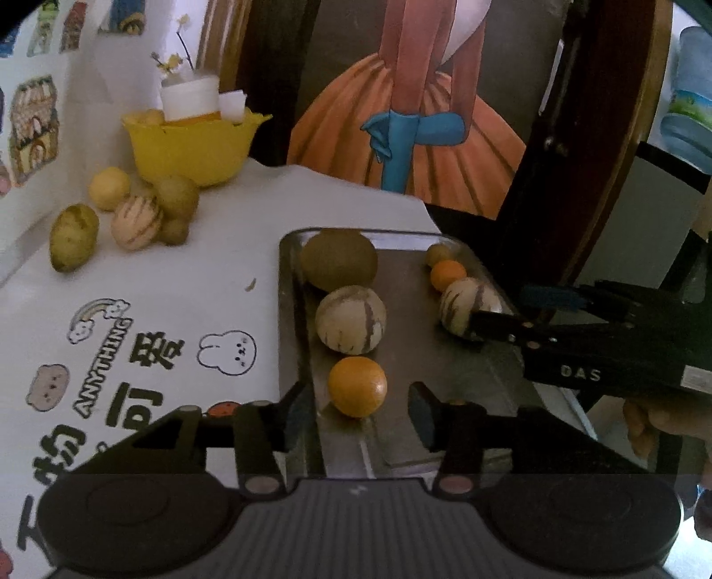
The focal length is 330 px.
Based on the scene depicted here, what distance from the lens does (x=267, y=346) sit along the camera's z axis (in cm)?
21.5

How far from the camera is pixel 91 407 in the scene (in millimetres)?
138

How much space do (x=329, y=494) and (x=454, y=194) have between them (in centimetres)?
86.7

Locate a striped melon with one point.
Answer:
(350, 320)

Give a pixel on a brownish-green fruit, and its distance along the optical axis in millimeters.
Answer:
(338, 261), 252 millimeters

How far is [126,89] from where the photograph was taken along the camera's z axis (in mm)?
297

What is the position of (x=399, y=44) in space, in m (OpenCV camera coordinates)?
(0.091, -0.589, 0.556)

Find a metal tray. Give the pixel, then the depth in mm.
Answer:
[289,312], 231 mm

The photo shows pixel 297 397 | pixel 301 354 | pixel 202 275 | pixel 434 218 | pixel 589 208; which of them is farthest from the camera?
pixel 434 218

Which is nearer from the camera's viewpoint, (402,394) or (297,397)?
(297,397)

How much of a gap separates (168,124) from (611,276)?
87.9 centimetres

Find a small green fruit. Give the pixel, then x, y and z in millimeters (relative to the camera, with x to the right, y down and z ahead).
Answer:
(438, 254), at (78, -53, 313)

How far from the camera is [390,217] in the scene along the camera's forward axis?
1.455 ft

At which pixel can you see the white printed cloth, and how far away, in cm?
(178, 290), 23.5 cm

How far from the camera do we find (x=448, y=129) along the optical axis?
696mm

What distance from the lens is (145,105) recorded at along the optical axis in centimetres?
36.4

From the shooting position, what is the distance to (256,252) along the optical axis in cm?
30.3

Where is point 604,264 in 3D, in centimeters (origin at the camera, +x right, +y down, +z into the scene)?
(57.4, -10.3, 60.9)

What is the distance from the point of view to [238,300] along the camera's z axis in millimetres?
245

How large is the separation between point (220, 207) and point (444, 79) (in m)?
0.61

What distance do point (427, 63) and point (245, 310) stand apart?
0.70 meters

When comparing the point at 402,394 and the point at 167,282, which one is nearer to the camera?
the point at 402,394

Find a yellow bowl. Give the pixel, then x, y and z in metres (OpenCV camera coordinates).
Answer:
(192, 152), at (-0.200, -0.188, 0.326)
